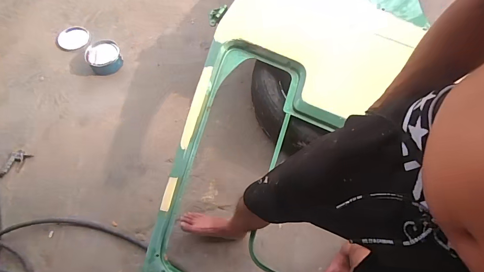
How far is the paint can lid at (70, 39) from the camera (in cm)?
151.7
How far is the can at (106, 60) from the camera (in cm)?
144.6
